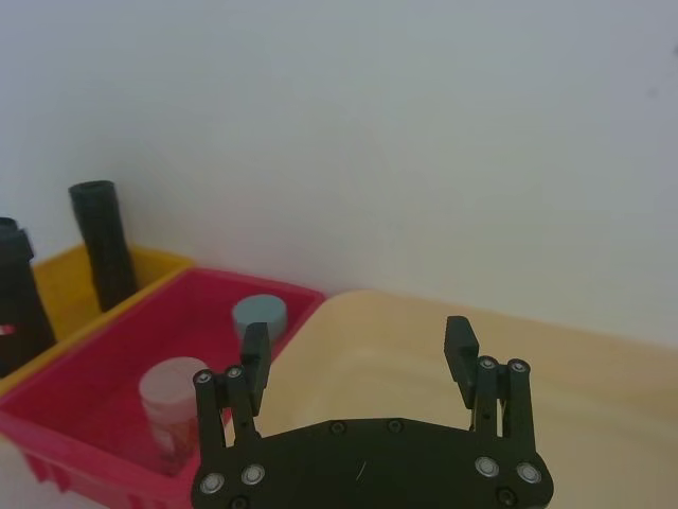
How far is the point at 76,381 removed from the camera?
359 mm

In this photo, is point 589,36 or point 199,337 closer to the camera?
point 589,36

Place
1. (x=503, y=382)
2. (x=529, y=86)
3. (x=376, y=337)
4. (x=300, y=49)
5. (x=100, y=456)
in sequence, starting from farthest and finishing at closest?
(x=376, y=337), (x=300, y=49), (x=529, y=86), (x=100, y=456), (x=503, y=382)

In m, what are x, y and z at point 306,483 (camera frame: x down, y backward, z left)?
(0.056, -0.101, 0.008)

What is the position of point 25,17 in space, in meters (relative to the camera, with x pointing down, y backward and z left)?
(-0.263, -0.459, 0.350)

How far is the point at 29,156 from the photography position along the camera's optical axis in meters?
0.551

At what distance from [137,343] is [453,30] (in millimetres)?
403

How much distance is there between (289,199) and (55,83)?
1.049ft

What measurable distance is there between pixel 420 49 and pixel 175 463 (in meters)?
0.375

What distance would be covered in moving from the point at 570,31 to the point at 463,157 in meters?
0.109

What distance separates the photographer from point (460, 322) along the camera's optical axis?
17.0 cm

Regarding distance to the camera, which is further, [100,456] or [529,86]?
[529,86]

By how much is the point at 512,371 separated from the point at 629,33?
0.254 m

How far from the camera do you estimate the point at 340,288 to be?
456 millimetres

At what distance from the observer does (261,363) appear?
156 millimetres

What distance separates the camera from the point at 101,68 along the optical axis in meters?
0.452

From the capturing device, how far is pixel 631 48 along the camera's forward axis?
269mm

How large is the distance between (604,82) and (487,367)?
24.3cm

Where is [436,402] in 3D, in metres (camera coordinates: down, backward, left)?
(0.143, -0.401, -0.093)

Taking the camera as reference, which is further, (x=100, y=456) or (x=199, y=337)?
(x=199, y=337)

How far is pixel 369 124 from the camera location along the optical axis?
36.6cm

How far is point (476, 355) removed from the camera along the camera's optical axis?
158 millimetres

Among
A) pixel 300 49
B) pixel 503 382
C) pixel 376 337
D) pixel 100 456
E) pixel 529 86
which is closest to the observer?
pixel 503 382
